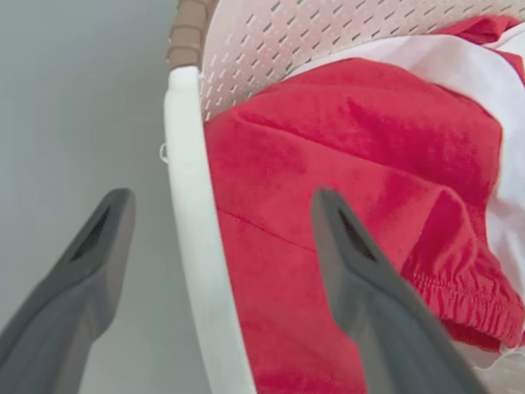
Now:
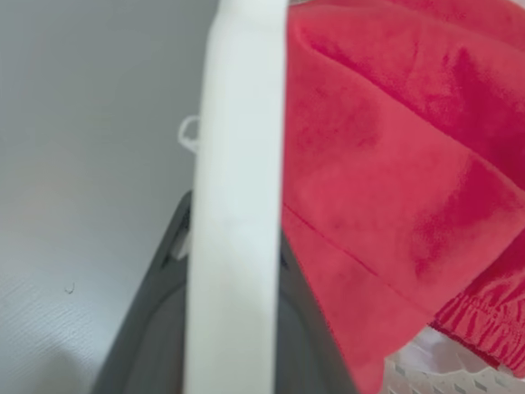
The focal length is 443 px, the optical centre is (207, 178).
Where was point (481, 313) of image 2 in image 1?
[444, 289]
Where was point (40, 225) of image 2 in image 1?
hidden
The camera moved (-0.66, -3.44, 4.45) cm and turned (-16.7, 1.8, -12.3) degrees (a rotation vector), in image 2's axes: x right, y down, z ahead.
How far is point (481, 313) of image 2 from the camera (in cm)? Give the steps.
Same point in image 1: (444, 289)
Lens distortion: small
Without the rotation = (444, 289) rotated by (16.7, -1.8, 12.3) degrees = (403, 201)
Disparity in y = 201 - 313 = -112 px
Pixels from centre = 201 - 178 = 23 px
Depth = (focal length × move down - pixels from centre × move ahead) / disparity = (443 × (-3.44) - 23 × 4.45) / (-112) = (-1523.92 - 102.35) / (-112) = -1626.27 / (-112) = 14.5 cm
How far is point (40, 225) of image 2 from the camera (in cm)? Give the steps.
Same point in image 1: hidden, so can't triangulate
Depth by eye ≈ 24.7 cm
